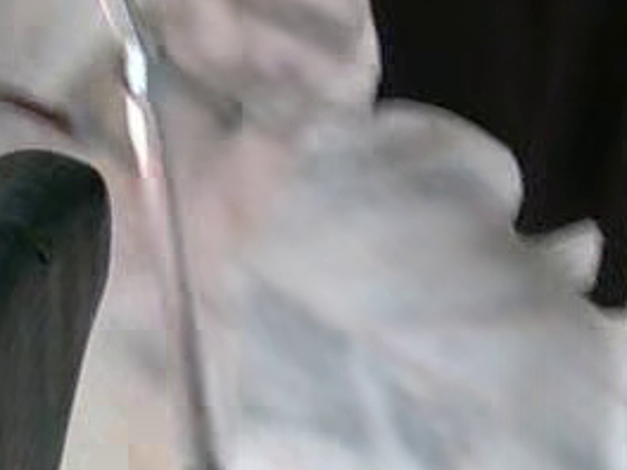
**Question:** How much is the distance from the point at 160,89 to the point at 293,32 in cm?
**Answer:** approx 48.0 centimeters

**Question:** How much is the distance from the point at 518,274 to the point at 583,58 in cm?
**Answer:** approx 30.6 centimeters

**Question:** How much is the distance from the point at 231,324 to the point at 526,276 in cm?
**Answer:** approx 27.8 centimeters

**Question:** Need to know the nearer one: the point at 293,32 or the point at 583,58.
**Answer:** The point at 583,58 sits closer.

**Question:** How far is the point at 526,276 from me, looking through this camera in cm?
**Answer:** The camera is 90.4 centimeters from the point at 526,276.

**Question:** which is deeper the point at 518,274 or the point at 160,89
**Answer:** The point at 518,274 is farther.

